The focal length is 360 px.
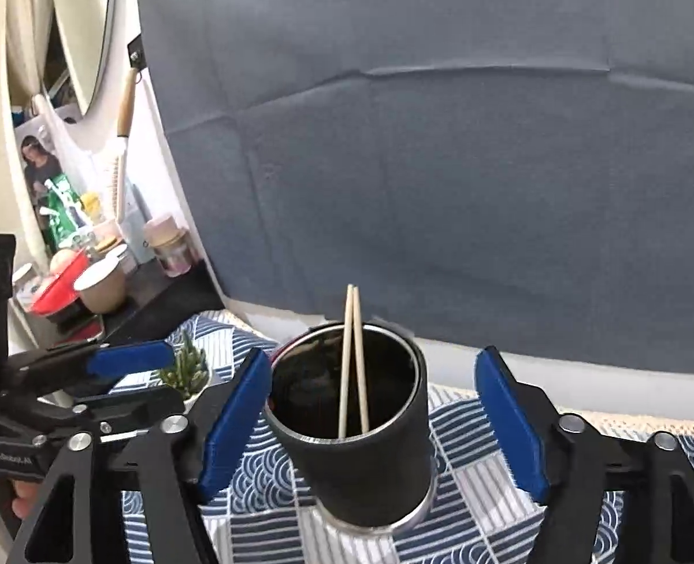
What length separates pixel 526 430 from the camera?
0.076 meters

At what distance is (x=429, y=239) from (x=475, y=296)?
81mm

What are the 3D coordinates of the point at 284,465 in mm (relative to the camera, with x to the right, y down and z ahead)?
(-66, 188, 327)

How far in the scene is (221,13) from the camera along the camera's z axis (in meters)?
0.311

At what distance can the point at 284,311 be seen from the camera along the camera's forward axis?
1.848ft

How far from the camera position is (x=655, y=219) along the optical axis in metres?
0.215

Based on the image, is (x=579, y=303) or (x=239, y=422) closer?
(x=239, y=422)

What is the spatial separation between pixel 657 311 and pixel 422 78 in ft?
1.055

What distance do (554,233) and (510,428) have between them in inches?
10.02

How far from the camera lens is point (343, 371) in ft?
0.814

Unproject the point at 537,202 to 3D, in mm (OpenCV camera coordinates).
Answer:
(165, -68, 272)

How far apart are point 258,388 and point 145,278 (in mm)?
618

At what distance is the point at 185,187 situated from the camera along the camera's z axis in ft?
1.724

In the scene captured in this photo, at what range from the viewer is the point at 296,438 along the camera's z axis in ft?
0.583

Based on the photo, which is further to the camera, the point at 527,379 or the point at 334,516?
the point at 527,379

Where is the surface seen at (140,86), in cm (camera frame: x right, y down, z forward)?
(-35.1, -31.7, 45.4)

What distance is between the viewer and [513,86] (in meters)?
0.227

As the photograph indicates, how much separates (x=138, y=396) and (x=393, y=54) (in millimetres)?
308

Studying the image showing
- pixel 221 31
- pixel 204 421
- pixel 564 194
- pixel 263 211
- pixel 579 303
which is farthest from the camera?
pixel 263 211

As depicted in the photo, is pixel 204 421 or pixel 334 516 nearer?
pixel 204 421

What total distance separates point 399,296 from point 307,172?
0.584 ft

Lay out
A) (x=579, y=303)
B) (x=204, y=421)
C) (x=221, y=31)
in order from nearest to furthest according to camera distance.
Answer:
(x=204, y=421), (x=579, y=303), (x=221, y=31)

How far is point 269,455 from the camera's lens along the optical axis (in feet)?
1.116
